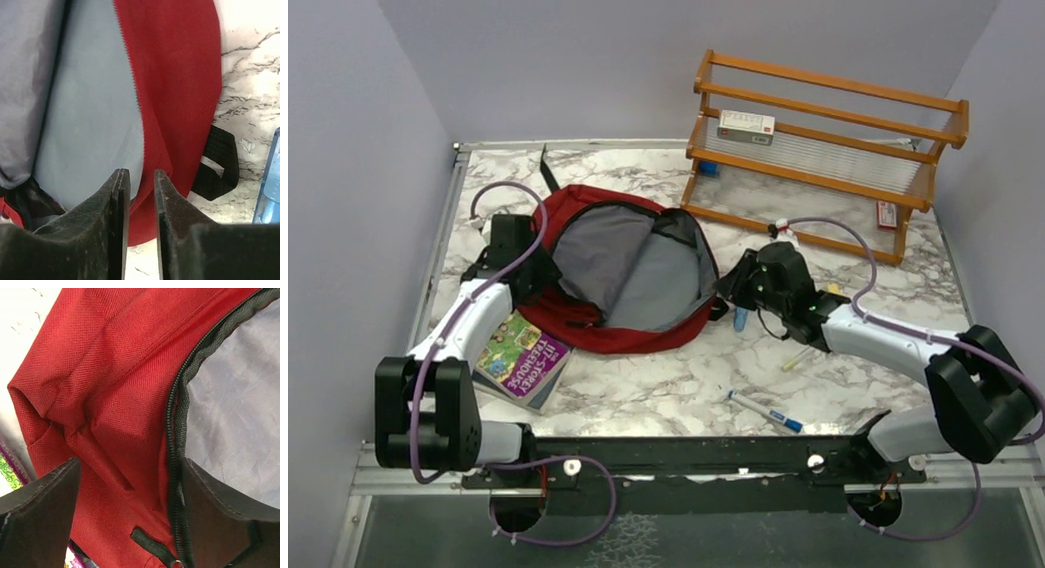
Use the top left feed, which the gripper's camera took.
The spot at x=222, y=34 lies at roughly 209 millimetres from the camera.
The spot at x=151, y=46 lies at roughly 194 millimetres from the camera.
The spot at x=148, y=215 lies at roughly 220 millimetres from the camera.
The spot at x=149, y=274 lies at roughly 261 millimetres from the camera.
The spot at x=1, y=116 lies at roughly 307 millimetres from the camera.
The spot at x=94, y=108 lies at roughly 273 millimetres from the camera.
